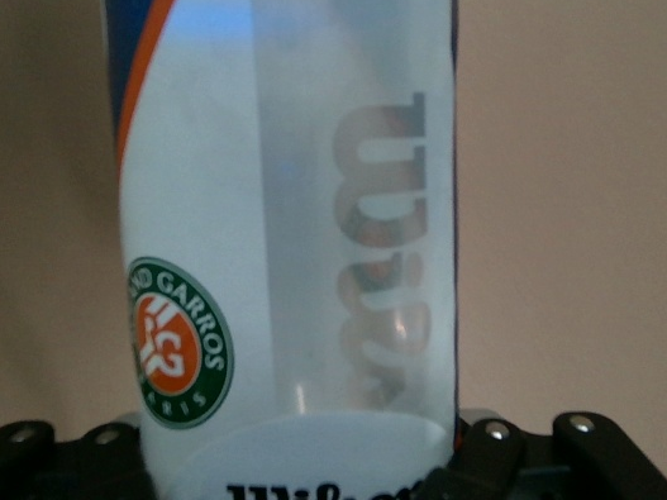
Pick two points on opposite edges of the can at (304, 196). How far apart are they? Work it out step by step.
True size: about 6.1 cm
Edge pixels: (120, 196), (453, 196)
Apparent size = 453 - 120 = 333 px
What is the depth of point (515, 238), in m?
0.227
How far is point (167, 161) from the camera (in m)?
0.079
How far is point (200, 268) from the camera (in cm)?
8.0
